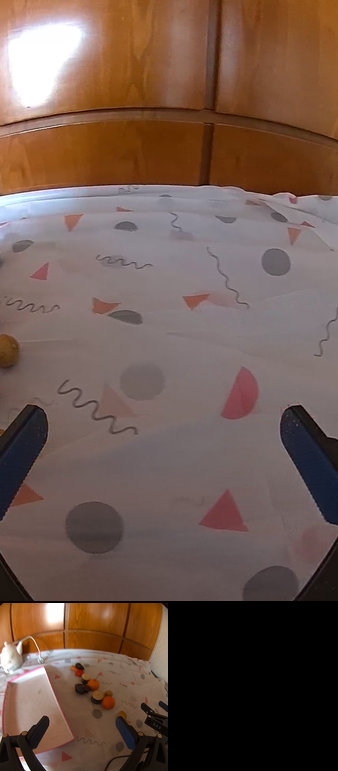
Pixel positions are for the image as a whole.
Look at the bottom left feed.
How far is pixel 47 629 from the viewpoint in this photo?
1.123 feet

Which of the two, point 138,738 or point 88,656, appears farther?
point 88,656

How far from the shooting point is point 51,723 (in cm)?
17.1

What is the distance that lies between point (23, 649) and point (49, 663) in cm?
29.1

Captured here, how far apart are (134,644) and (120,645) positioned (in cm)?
13.6

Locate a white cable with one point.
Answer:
(36, 645)

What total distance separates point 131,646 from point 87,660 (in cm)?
40.7

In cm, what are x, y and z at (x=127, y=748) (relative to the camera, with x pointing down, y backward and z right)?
(15.7, -13.7, 11.5)

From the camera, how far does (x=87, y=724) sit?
0.613 ft

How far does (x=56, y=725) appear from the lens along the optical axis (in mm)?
171

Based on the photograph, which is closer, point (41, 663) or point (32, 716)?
point (32, 716)

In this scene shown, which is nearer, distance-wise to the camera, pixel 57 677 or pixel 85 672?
pixel 57 677

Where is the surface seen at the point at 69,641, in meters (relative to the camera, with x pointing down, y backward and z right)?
(-0.284, -0.429, -0.089)

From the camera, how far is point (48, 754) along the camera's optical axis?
4.64 inches

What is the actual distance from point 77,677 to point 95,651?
27.6 centimetres

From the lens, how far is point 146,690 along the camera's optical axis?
1.008 ft

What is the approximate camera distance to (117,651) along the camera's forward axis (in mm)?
511

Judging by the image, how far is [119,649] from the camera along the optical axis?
1.636ft
